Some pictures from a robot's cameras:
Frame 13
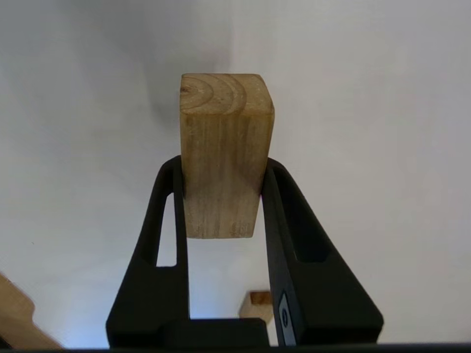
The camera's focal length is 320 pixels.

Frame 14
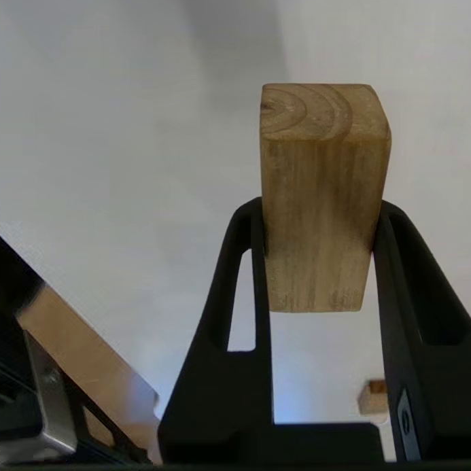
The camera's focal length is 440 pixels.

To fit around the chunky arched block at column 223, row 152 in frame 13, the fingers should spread 2.8 cm.
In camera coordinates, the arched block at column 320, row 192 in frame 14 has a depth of 10.0 cm.
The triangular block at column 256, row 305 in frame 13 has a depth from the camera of 31.4 cm.
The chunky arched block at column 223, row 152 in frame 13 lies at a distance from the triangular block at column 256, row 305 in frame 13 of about 25.5 cm.
